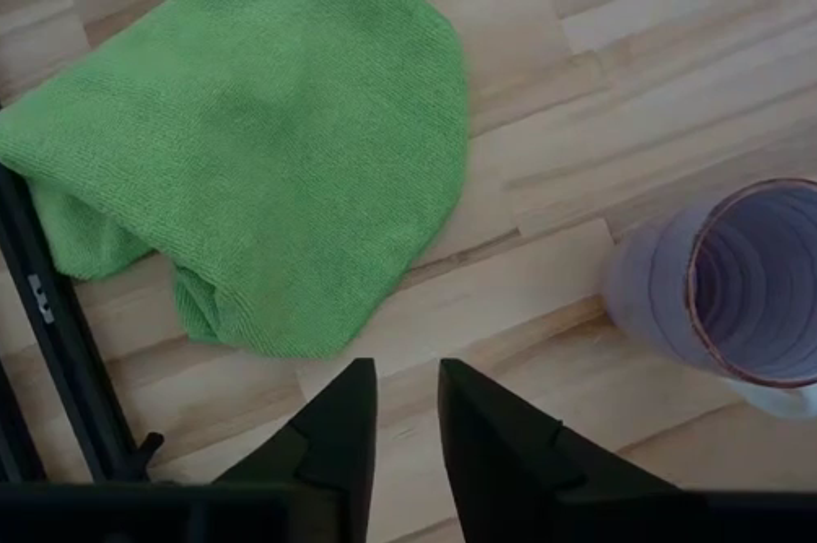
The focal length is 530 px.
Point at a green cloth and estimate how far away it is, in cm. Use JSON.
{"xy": [241, 145], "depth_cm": 27.5}
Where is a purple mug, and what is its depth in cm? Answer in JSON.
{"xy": [744, 275], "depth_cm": 27.5}
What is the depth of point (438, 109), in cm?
29.9
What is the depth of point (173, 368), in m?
0.307
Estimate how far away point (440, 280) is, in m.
0.314
